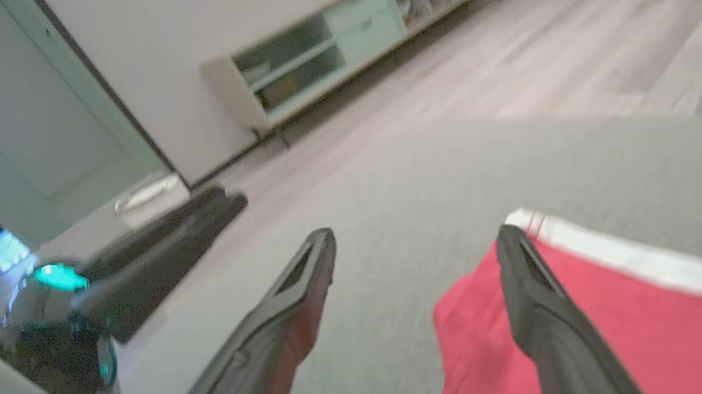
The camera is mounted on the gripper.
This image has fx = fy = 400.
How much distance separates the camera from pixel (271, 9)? 225 cm
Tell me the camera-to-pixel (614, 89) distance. 110 cm
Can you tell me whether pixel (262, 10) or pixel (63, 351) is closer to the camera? Pixel (63, 351)
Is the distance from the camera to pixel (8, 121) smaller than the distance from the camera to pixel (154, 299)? No
